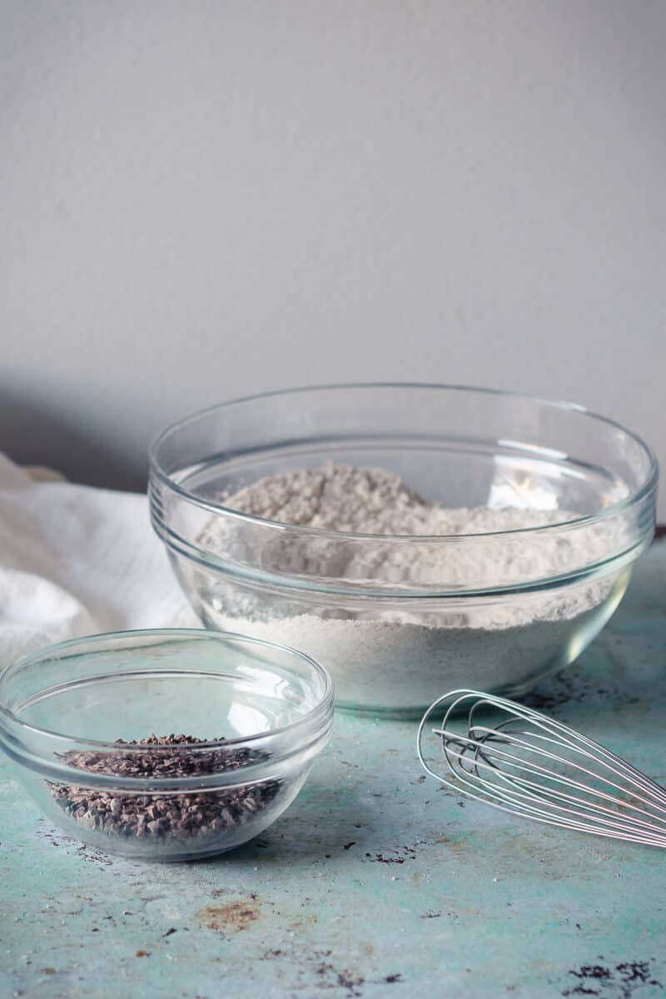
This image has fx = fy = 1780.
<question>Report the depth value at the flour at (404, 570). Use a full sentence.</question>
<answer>The estimated depth of the flour at (404, 570) from the camera is 840 millimetres.</answer>
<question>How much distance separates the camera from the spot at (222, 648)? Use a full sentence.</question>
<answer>The estimated depth of the spot at (222, 648) from the camera is 796 millimetres.</answer>
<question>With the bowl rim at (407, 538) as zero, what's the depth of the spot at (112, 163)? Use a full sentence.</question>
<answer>Relative to the bowl rim at (407, 538), the spot at (112, 163) is further back by 301 millimetres.</answer>
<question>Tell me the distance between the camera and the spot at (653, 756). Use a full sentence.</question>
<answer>From the lens, the spot at (653, 756) is about 788 millimetres away.</answer>
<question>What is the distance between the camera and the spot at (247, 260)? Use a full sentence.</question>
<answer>The photo places the spot at (247, 260) at a depth of 1074 millimetres.</answer>
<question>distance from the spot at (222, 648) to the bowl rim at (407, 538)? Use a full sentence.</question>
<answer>The 3D distance between the spot at (222, 648) and the bowl rim at (407, 538) comes to 106 millimetres.</answer>
